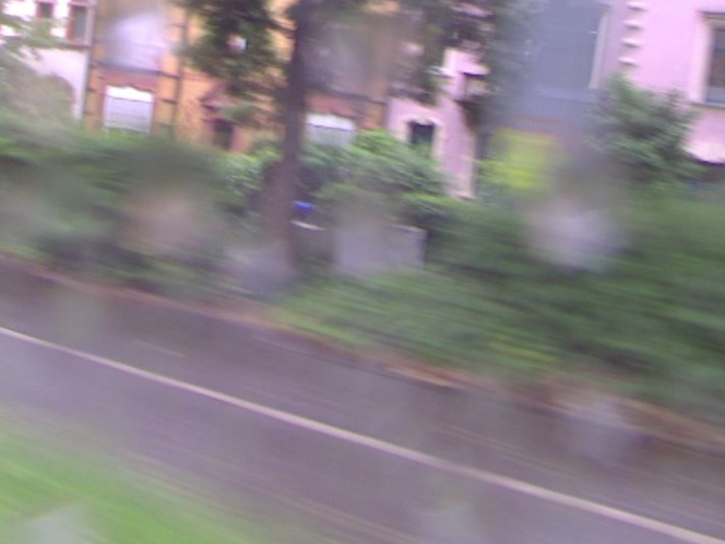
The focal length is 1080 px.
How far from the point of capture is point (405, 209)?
87.3 feet

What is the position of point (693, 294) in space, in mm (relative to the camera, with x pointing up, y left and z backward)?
(-104, -1799, -6087)

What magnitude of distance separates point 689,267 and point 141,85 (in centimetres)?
3358

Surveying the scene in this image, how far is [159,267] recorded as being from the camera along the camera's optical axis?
8076 millimetres

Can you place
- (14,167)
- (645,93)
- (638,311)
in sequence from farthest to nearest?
(645,93)
(14,167)
(638,311)

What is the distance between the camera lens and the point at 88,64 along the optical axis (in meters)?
39.0

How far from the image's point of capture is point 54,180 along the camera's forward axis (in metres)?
7.95

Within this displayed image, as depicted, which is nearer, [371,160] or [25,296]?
[25,296]

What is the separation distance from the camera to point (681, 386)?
598cm

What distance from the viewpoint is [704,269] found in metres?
6.04

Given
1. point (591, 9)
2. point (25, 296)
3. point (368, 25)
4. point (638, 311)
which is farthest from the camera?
point (368, 25)

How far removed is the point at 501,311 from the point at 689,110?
25745mm

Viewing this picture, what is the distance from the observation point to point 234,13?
22757mm

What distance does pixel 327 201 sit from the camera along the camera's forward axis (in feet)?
90.6

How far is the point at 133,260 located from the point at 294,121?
13.4 meters

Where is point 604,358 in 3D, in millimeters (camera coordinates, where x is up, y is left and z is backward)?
(-465, -1378, -6417)

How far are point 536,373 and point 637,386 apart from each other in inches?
22.6

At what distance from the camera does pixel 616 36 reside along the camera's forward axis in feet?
22.7

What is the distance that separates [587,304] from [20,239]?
4633 mm

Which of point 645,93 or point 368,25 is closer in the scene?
point 368,25

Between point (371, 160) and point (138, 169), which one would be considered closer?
point (138, 169)

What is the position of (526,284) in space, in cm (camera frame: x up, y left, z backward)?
(-6, -98, -661)

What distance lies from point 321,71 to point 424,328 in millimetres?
18212
